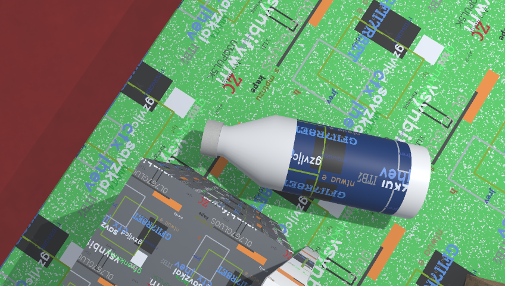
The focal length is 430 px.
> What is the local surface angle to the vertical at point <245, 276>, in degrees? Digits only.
90
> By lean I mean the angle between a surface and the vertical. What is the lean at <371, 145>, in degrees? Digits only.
51
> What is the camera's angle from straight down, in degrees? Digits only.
5
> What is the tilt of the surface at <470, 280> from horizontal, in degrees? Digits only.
90
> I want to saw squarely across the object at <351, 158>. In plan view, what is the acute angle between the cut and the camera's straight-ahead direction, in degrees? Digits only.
12
